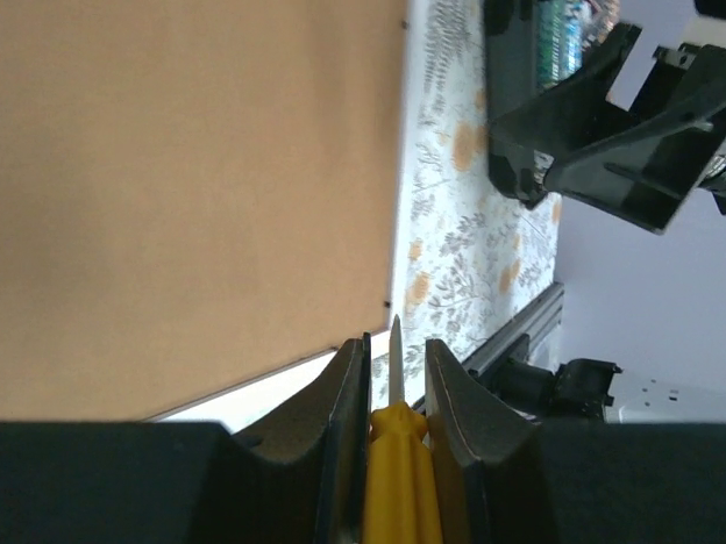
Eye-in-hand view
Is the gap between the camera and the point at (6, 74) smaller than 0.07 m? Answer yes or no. No
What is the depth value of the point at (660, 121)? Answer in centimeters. It's roughly 25.6 cm from the lens.
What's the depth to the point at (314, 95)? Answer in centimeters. The point at (314, 95) sits about 27.3 cm away.
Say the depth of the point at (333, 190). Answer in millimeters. It's about 298 mm away.
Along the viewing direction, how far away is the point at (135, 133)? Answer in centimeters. The depth is 20.0 cm.
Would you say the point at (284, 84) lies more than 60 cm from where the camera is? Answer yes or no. No
